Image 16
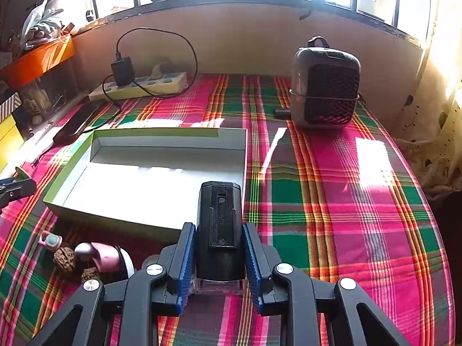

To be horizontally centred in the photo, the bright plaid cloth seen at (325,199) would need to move left.
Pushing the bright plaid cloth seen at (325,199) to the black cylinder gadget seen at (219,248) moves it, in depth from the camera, closer
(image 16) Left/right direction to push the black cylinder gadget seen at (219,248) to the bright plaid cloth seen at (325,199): right.
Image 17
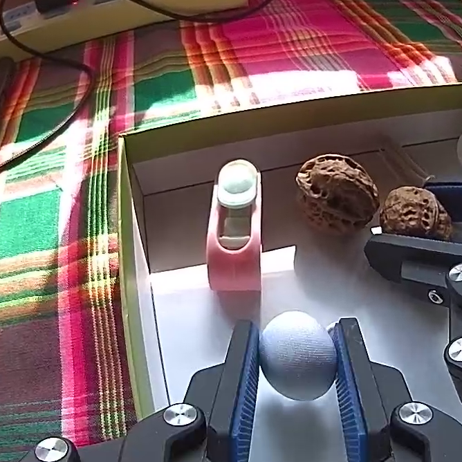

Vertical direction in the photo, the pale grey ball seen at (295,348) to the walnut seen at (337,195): up.
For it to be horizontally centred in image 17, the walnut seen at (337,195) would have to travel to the left.
